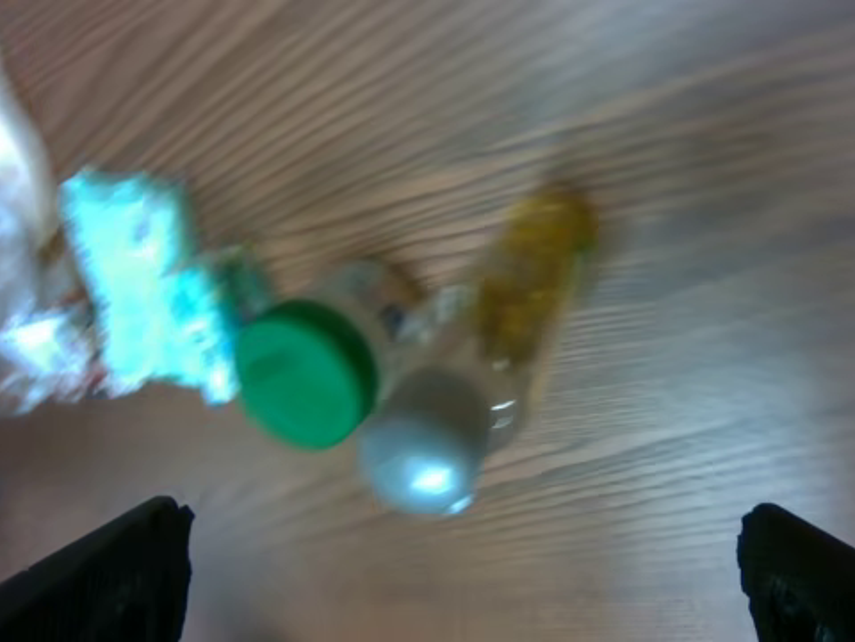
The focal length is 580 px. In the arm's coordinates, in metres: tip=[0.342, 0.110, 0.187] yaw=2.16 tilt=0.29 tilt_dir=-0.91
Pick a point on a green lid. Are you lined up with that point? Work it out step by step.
Green lid: at (303, 357)
Going straight down, the gripper lands at: (603, 217)
Gap right in the picture ≈ -0.110 m
Gap up in the picture ≈ -0.046 m
Picture right, in the arm's axes = (cos(yaw), sin(yaw)) = (cos(2.16), sin(2.16)) = (-0.556, 0.831)
Picture up, in the arm's axes = (-sin(yaw), cos(yaw)) = (-0.831, -0.556)
Move = gap right × picture right + gap up × picture up = -0.110 × (-0.556, 0.831) + (-0.046) × (-0.831, -0.556) = (0.099, -0.066) m
Goal = tip + move = (0.342, 0.110) + (0.099, -0.066) = (0.441, 0.044) m
Distance to move = √(0.099² + (-0.066)²) = 0.119 m
Lined up (within 0.02 m)? 0.119 ≥ 0.02, so no
